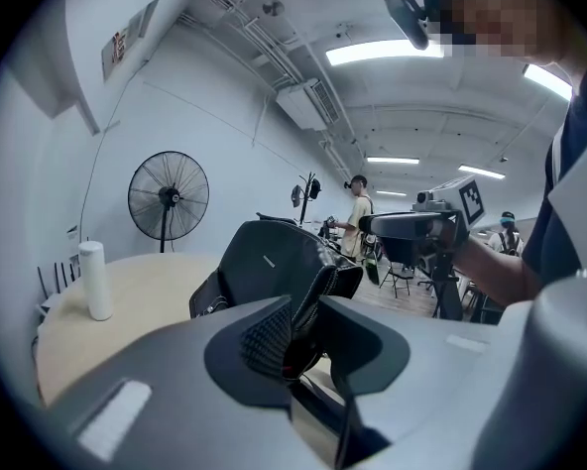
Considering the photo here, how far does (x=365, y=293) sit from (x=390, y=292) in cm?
63.7

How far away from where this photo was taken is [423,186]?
4.083 m

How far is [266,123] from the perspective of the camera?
6.491ft

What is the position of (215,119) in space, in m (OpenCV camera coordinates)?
(-0.964, -1.377, 1.398)

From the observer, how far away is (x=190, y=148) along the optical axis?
130.9cm

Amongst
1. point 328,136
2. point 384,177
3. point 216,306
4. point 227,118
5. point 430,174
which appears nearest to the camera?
point 216,306

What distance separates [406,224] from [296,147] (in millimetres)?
3072

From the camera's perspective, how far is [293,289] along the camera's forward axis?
0.573 feet

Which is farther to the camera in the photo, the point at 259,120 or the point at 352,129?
the point at 352,129

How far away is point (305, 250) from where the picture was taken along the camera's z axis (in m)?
0.200

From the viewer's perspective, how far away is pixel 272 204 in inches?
100.18

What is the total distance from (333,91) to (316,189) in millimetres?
1445

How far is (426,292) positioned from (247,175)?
433.6 cm

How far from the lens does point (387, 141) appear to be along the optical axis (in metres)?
3.027

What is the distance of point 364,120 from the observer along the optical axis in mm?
2578

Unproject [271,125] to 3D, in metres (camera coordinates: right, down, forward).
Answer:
(-0.385, -1.784, 2.068)

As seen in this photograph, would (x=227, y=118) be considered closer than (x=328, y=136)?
Yes

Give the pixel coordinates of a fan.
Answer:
(168, 194)
